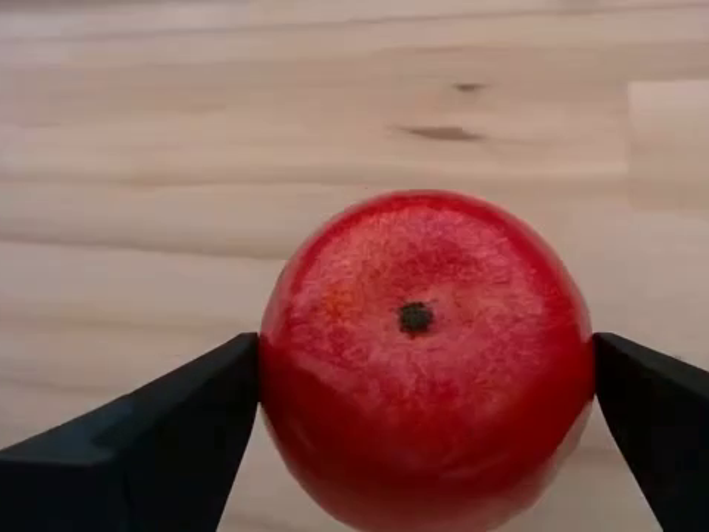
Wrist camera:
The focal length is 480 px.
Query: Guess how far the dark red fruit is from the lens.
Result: Estimated at 83 mm.
